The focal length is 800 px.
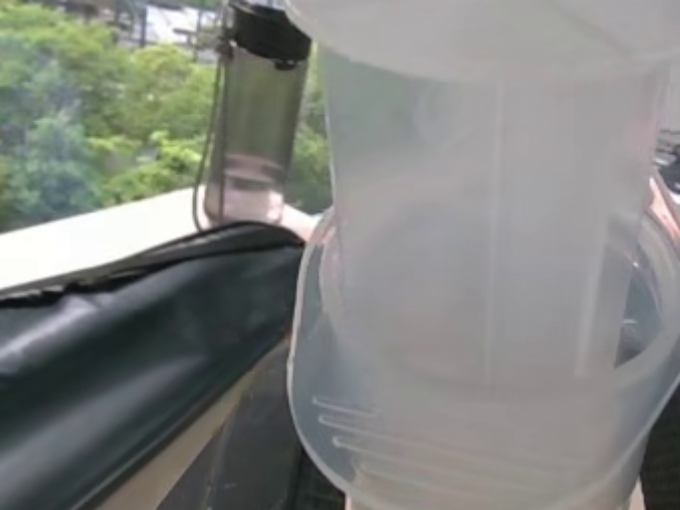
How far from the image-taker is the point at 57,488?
0.311 m

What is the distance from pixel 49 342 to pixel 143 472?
0.079m

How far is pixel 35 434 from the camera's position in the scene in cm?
33.0

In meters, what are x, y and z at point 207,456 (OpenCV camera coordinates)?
(-0.012, 0.019, 0.073)

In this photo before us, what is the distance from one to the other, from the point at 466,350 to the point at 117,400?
0.311m

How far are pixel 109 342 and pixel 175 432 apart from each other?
5.7 centimetres

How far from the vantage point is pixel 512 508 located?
0.232 feet

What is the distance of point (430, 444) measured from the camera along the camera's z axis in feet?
0.231

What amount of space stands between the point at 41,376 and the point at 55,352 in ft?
0.052

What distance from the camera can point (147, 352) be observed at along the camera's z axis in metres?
0.387

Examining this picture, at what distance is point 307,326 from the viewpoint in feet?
0.260

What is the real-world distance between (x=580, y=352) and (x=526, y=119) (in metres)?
0.022

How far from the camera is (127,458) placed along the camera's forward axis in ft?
1.088

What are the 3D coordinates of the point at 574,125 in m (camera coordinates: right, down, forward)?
(0.019, -0.011, 0.064)

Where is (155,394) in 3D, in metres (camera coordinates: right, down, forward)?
(-0.082, 0.064, 0.365)

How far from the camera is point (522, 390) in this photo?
70 mm

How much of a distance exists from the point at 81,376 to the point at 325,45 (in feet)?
1.055

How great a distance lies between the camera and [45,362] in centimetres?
36.0

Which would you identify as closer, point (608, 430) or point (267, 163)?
point (608, 430)
